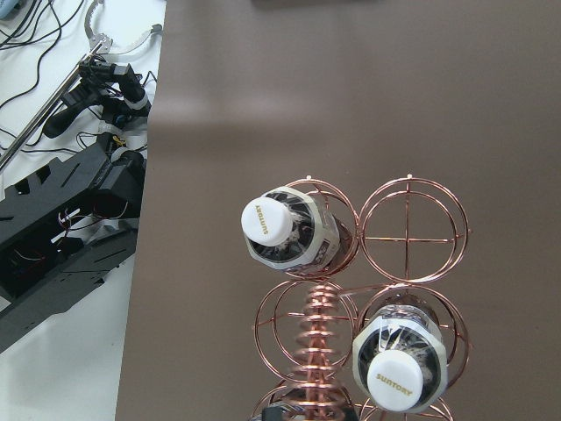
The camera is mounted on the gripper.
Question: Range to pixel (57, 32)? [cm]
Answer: ~83.5 cm

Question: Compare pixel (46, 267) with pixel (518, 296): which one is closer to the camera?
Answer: Pixel (518, 296)

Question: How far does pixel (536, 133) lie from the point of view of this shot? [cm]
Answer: ~51.9 cm

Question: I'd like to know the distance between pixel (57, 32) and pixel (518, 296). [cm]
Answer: ~95.0 cm

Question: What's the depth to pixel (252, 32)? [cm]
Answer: ~62.4 cm

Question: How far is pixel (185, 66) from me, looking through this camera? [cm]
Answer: ~64.2 cm

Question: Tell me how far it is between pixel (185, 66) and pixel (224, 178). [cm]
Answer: ~19.4 cm

